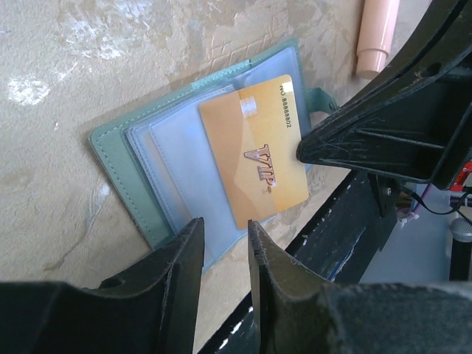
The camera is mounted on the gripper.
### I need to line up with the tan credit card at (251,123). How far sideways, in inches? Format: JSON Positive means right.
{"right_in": 0.6}

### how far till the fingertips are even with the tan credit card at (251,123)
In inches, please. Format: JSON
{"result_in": 2.0}

